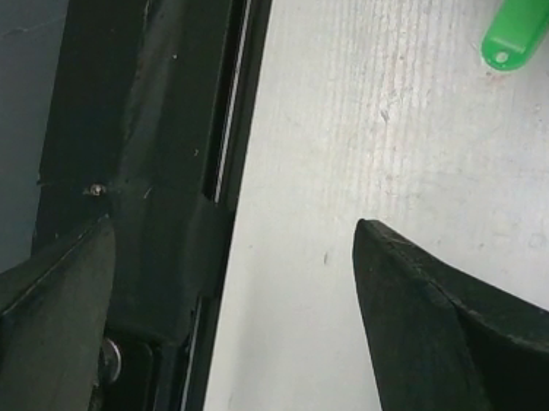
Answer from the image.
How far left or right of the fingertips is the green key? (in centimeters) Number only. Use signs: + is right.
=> +12.9
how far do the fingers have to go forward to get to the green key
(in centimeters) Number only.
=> 13.4
